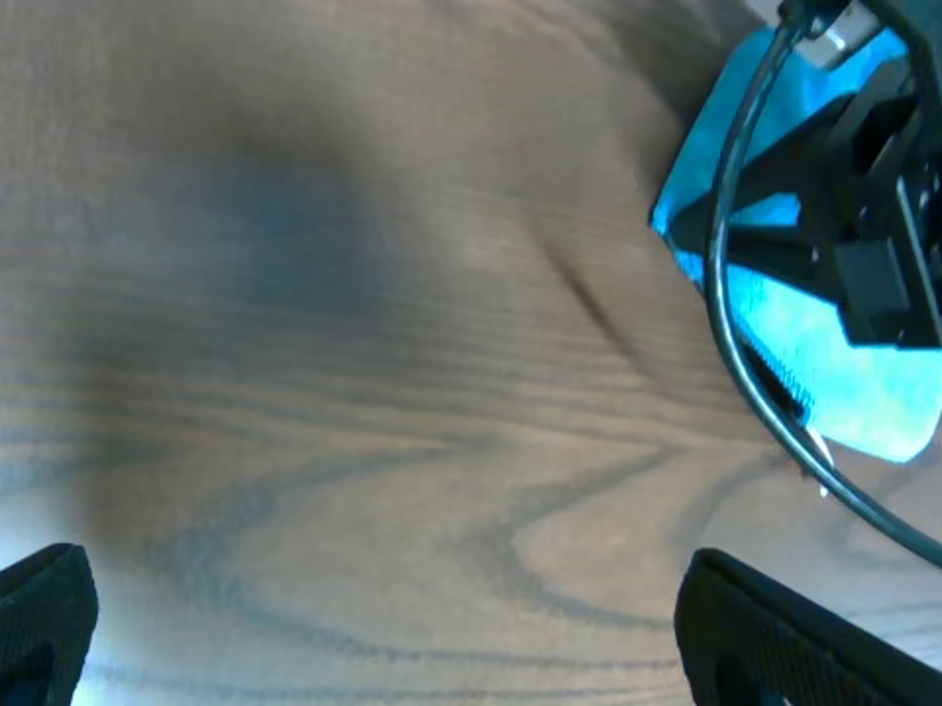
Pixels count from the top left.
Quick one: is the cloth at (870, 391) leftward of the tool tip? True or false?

false

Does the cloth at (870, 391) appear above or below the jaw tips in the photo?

above

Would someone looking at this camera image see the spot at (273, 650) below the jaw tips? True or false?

true

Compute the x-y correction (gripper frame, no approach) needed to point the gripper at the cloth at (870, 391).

right: 9.3 in / down: 3.1 in

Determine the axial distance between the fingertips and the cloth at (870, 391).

7.7 in

